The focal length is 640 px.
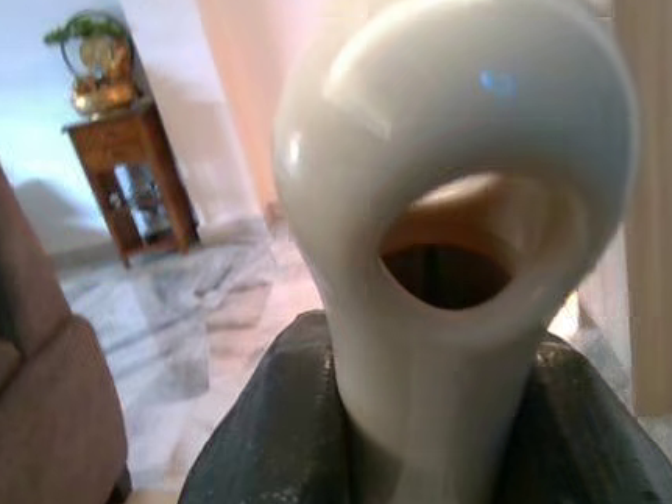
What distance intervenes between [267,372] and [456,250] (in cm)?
3.0

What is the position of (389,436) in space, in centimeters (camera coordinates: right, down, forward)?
(0.6, 2.0, 6.7)

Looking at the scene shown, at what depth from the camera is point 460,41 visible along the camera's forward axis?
6.1cm

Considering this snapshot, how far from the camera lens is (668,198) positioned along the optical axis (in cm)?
103.5

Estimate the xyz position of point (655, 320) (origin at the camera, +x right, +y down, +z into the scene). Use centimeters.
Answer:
(59.2, 12.6, 113.8)

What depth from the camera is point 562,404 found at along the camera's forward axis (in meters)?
0.067

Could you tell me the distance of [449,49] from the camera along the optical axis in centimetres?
6.1

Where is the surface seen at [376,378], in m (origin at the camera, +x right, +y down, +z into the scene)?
(0.004, 0.013, 0.063)

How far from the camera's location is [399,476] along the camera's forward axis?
71mm

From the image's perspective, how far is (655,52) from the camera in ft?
3.114

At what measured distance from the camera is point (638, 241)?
1.074m

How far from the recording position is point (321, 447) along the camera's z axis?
0.204ft

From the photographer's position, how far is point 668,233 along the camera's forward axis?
106.1 cm
